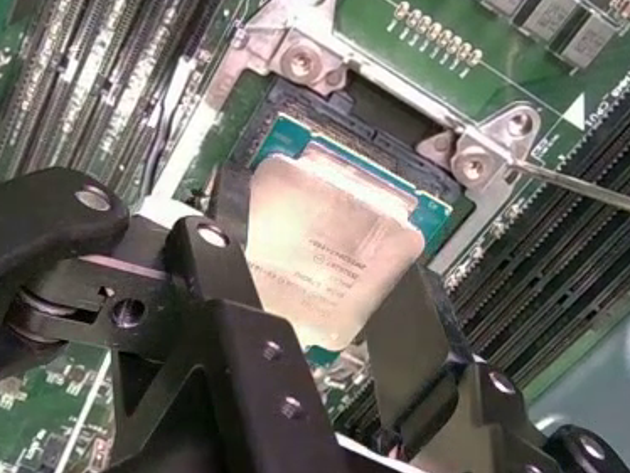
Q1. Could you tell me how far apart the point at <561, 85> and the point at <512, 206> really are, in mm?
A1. 30 millimetres

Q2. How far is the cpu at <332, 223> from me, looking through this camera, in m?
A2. 0.148 metres

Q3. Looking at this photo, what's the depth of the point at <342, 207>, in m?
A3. 0.147 metres

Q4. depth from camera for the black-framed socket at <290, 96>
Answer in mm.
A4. 151 millimetres

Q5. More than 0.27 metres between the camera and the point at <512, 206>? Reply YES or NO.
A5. NO

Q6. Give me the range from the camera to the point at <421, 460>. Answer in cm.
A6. 11.7 centimetres

